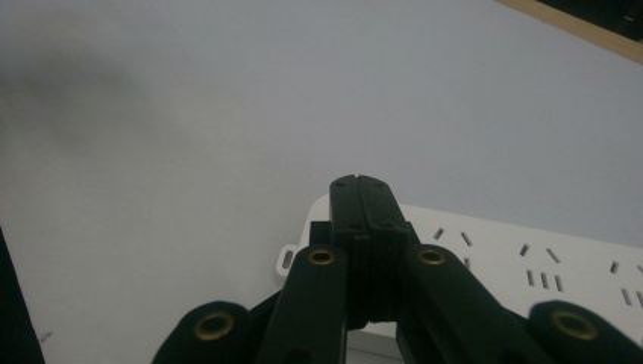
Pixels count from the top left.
the point at (x=32, y=287) z-depth:
16.7 centimetres.
farther of the point at (x=379, y=120) and the point at (x=159, y=308):
The point at (x=379, y=120).
straight-line distance the point at (x=175, y=323) to the point at (x=81, y=176):
12.0 centimetres.
the point at (x=234, y=90)-the point at (x=175, y=323) closer to camera:
The point at (x=175, y=323).
measured depth of the point at (x=589, y=214):
21.3 centimetres.
